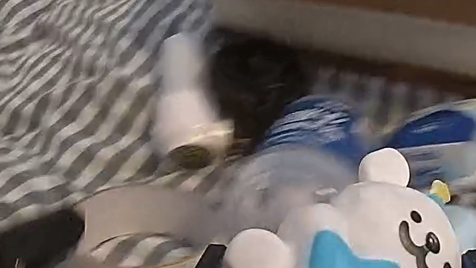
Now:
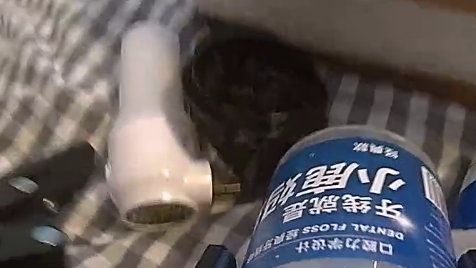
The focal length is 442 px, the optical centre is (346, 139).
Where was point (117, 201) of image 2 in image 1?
[161, 148]
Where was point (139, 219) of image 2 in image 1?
[178, 160]
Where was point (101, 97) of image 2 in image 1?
[147, 84]
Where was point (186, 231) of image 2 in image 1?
[211, 170]
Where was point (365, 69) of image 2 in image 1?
[339, 59]
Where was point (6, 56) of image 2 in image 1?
[67, 58]
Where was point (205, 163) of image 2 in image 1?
[226, 122]
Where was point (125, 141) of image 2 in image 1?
[168, 107]
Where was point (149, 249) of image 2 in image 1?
[185, 180]
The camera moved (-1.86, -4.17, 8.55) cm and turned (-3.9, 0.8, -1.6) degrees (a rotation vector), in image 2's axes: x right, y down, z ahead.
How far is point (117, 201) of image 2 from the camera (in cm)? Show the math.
Same point in image 1: (161, 148)
Lens distortion: too large to triangulate
Depth by eye ≈ 16.9 cm
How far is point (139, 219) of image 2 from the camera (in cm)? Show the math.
Same point in image 1: (178, 160)
Lens distortion: too large to triangulate
Depth by eye ≈ 17.6 cm
